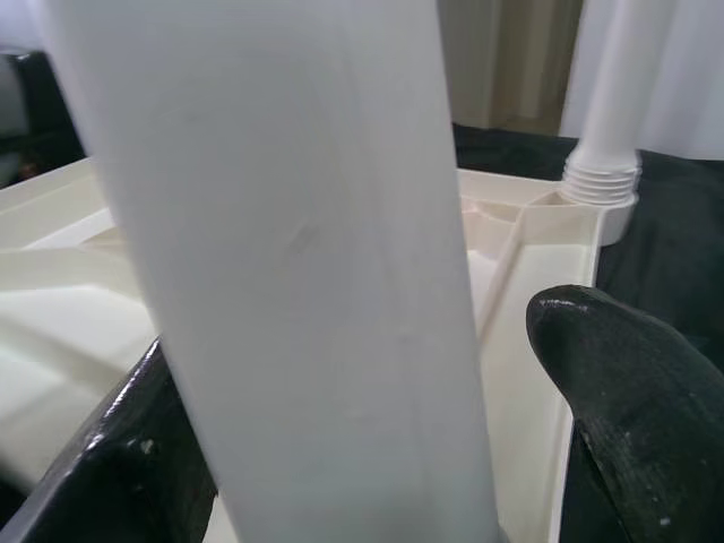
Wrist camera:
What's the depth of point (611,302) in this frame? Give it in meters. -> 0.079 meters
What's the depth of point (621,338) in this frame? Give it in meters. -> 0.071 meters
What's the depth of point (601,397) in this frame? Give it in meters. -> 0.072 meters
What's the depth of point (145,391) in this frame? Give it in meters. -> 0.063 meters
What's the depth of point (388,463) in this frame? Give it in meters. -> 0.059 meters
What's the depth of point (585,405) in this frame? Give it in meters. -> 0.078 meters
